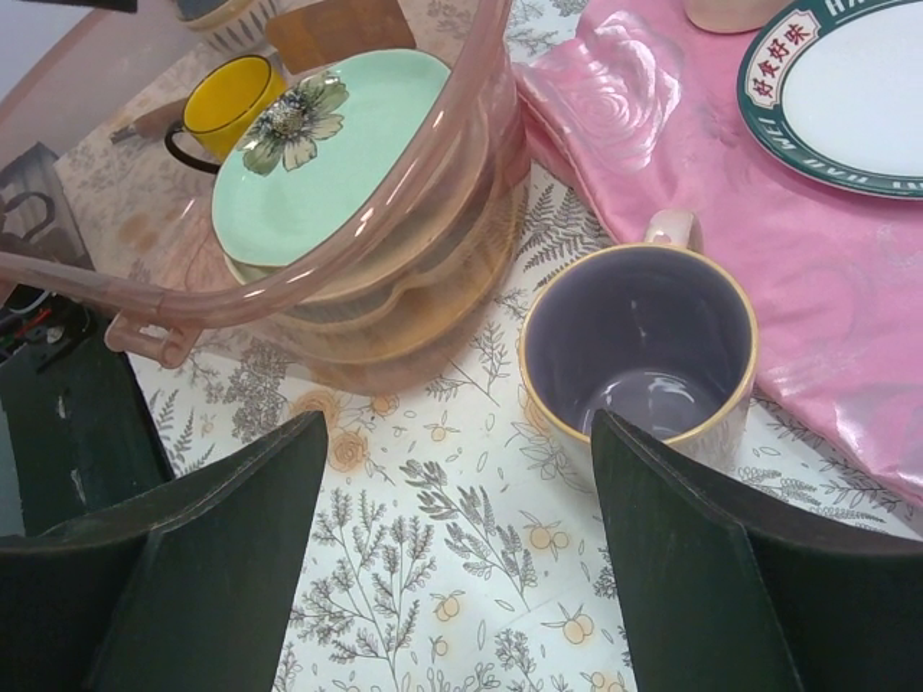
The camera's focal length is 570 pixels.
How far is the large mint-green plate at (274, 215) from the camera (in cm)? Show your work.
Actual size ~ 19.9 cm
Opposite edges: (223, 250), (422, 52)
Apparent size = sqrt((422 - 223)**2 + (250 - 52)**2) = 281 px
Distance from the camera = focal length * actual size / apparent size = 570 * 19.9 / 281 = 40.4 cm
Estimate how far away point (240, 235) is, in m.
0.38
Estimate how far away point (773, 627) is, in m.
0.06
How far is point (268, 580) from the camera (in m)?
0.11
